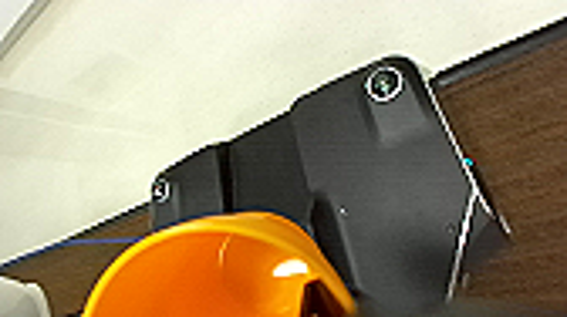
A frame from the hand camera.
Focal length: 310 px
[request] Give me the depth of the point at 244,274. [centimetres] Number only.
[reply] 16.8
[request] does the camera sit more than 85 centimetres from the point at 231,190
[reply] no
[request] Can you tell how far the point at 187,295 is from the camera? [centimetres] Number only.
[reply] 15.5
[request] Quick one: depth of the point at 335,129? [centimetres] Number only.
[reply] 50.8
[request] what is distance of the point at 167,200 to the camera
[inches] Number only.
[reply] 28.1
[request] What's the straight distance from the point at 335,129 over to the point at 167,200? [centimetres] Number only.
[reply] 43.9
